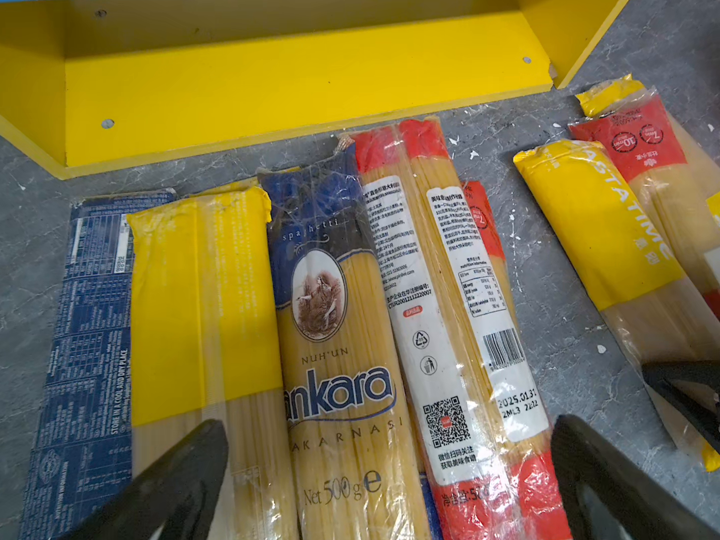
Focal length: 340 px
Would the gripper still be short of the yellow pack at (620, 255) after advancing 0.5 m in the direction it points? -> No
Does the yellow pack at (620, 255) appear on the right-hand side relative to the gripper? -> Yes
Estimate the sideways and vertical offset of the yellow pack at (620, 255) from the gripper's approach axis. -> Right by 0.203 m / down by 0.049 m
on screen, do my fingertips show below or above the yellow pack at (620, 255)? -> Below
